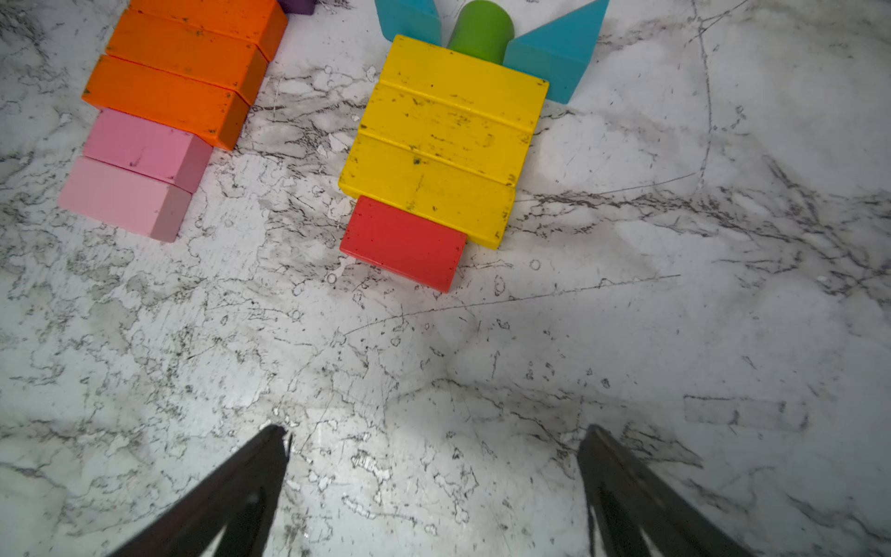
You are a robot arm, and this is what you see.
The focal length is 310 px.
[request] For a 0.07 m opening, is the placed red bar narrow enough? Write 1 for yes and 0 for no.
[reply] 1
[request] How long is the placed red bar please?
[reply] About 0.060 m
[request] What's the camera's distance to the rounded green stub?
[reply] About 0.175 m
